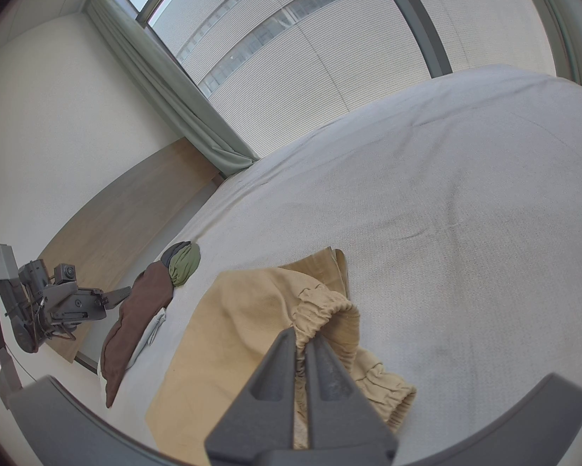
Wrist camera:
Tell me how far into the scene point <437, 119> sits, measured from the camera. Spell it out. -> twenty-eight centimetres
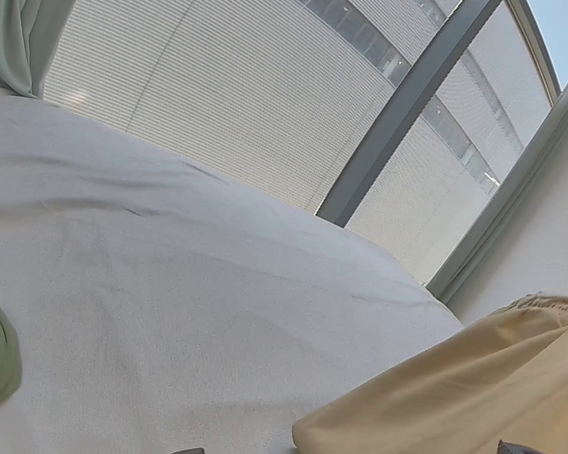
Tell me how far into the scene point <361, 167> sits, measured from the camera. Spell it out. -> one hundred forty-six centimetres
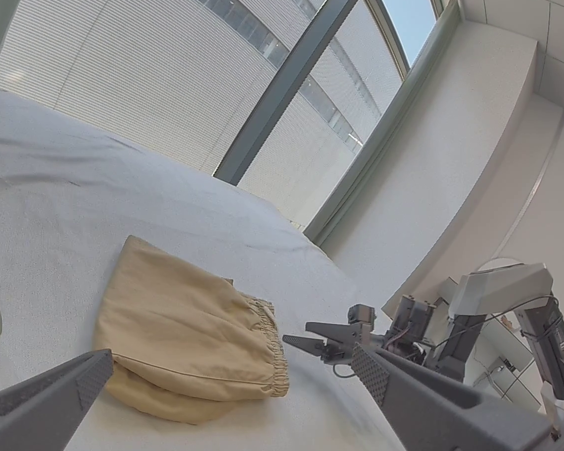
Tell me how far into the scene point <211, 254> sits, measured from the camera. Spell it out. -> fifty-six centimetres
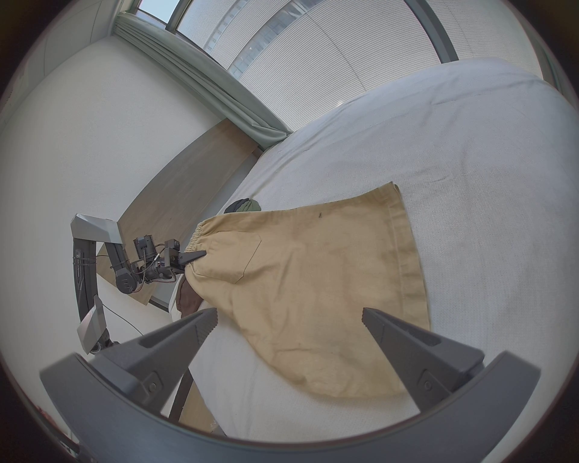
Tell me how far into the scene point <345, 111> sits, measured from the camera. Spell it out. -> sixty-four centimetres
